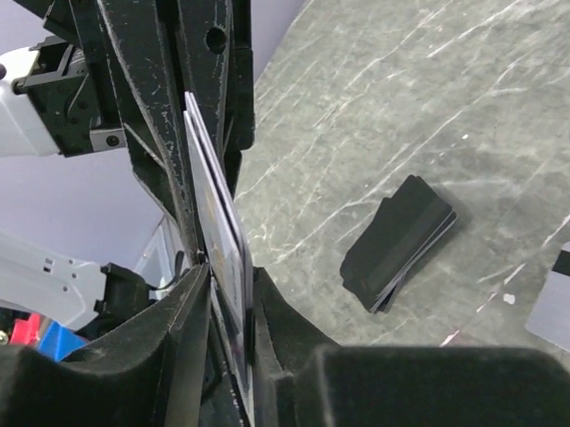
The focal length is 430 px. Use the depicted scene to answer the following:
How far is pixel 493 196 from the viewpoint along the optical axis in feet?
1.004

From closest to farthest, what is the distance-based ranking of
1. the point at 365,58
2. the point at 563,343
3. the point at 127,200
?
1. the point at 563,343
2. the point at 365,58
3. the point at 127,200

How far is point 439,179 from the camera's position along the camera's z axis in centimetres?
34.5

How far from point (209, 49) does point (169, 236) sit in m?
0.620

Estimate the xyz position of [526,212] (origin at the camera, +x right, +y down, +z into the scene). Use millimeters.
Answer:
(151, -1, 285)

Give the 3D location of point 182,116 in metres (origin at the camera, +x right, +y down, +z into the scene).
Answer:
(-0.037, -0.034, 0.151)

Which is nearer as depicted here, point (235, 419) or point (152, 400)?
point (152, 400)

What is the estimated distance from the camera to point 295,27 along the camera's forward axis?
2.083 ft

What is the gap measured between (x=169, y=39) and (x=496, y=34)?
295mm

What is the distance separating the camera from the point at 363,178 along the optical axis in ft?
1.352

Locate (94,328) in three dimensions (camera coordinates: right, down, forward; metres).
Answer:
(-0.211, 0.127, 0.458)

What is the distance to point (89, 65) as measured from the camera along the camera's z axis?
174 mm

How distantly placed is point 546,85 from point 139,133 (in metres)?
0.271

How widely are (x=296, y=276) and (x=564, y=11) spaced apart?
297mm

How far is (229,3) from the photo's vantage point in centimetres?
15.4

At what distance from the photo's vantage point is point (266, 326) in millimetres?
90

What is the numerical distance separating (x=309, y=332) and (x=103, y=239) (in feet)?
2.530

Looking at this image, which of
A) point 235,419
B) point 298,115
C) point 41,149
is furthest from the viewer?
point 298,115

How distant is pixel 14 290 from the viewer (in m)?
0.399

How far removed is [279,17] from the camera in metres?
0.667

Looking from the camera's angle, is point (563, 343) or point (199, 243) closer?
point (199, 243)

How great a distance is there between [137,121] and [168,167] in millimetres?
47

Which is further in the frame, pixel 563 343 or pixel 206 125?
pixel 563 343
